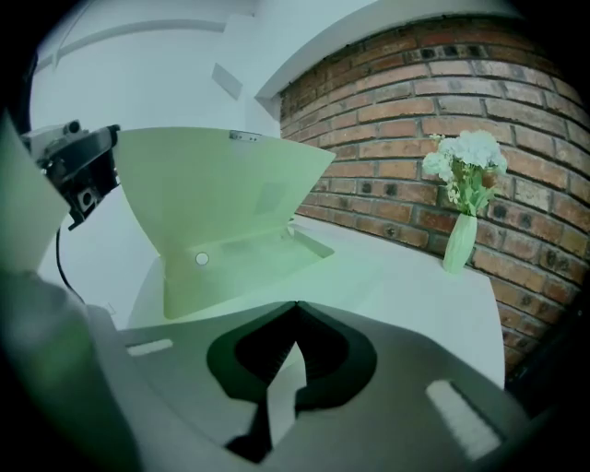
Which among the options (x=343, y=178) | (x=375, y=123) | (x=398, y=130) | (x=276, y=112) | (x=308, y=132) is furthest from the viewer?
(x=276, y=112)

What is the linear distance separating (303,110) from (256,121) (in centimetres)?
26.2

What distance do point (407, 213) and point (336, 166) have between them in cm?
28.7

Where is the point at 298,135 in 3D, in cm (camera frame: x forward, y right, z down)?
(56.4, 0.7, -46.7)

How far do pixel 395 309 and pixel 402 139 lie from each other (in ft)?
1.29

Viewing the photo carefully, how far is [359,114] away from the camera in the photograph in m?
0.33

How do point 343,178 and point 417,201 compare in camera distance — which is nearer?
point 417,201

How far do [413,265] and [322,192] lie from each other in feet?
1.35

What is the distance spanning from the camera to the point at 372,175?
0.36 metres

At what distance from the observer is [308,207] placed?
24.91 inches

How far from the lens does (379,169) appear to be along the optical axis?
0.34 meters

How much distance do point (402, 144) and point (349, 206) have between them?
9.87 inches

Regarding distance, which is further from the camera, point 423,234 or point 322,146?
point 322,146

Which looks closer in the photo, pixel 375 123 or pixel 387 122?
pixel 387 122

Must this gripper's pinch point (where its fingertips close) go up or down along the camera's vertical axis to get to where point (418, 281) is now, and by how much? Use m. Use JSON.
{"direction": "down", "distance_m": 0.034}

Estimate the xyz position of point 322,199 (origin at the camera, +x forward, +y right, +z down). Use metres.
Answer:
(0.553, 0.105, -0.146)

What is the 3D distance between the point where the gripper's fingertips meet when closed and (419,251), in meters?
0.39

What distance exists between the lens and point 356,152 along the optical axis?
15.10 inches

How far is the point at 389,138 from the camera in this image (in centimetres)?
29.1

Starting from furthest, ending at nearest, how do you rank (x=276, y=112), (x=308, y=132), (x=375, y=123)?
1. (x=276, y=112)
2. (x=308, y=132)
3. (x=375, y=123)

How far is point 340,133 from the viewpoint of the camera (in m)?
0.40

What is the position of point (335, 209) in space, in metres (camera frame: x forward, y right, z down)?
(0.513, 0.146, -0.097)

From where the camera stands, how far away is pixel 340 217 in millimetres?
502

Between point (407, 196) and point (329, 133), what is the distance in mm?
352

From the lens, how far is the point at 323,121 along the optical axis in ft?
1.45

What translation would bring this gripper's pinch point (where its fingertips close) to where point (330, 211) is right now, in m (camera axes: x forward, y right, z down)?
(0.428, 0.141, -0.146)

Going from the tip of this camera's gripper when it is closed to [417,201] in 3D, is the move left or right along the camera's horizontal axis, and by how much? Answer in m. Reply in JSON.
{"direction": "right", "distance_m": 0.314}
